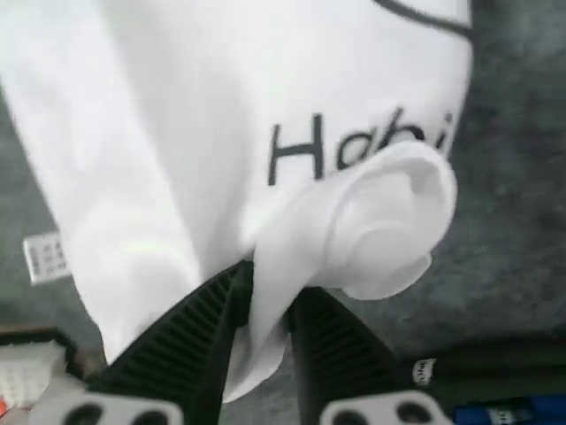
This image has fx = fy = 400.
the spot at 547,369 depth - 18 centimetres
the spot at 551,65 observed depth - 14 centimetres
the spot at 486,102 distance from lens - 15 centimetres
